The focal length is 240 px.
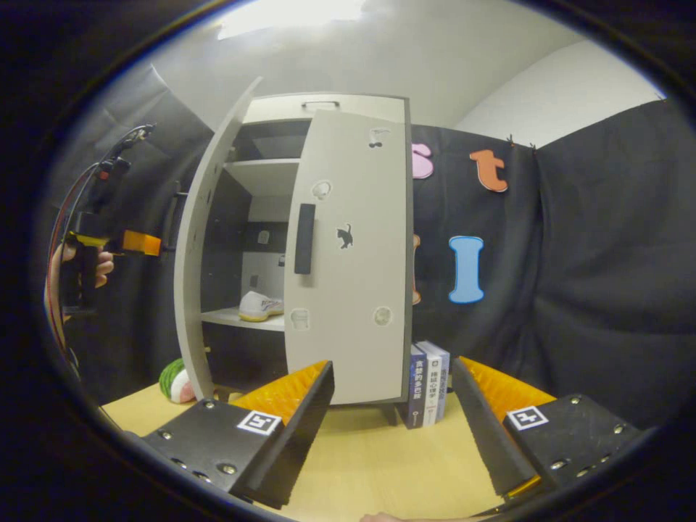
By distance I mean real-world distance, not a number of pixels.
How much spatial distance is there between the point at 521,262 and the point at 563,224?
1.006 ft

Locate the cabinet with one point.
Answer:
(324,109)

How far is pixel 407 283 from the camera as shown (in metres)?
0.495

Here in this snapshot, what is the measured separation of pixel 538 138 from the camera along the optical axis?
2.804ft

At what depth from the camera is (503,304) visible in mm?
827

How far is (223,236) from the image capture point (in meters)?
0.619

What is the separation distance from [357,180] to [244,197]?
0.454 m

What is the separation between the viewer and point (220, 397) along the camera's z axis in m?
0.456

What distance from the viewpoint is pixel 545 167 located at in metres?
0.800

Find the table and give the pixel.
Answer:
[374,465]

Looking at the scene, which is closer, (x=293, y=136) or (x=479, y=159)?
(x=293, y=136)

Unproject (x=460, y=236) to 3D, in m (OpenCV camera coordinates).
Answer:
(0.470, -0.121, 0.892)

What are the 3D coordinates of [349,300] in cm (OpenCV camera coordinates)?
(0.1, 9.1, 46.5)

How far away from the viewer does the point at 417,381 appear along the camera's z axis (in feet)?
1.566

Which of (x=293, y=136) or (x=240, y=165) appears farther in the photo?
(x=293, y=136)

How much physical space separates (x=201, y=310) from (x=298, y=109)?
0.688 metres

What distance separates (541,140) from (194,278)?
1.758 meters

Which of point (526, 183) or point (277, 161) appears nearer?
point (277, 161)

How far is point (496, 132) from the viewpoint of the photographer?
1263 mm
